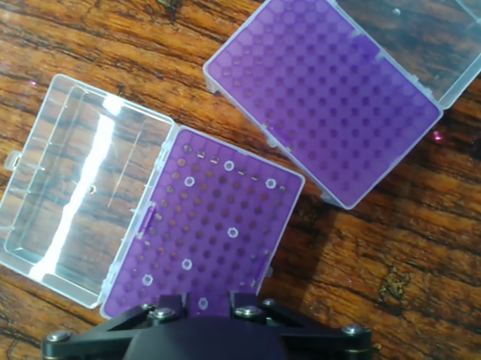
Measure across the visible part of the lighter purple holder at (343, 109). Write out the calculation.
Physical size ~ 12.2 cm
Edges: (247, 21), (396, 163)
Size in the image = sqrt((396 - 247)**2 + (163 - 21)**2) = 206 px
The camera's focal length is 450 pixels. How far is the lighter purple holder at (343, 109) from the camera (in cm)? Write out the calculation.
Depth = focal length * physical size / size in the image = 450 * 12.2 / 206 = 26.7 cm
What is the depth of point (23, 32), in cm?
31.1
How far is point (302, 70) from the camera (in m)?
0.269
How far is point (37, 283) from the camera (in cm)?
30.9
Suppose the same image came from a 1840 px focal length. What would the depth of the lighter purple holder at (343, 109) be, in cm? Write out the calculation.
Depth = focal length * physical size / size in the image = 1840 * 12.2 / 206 = 109.0 cm
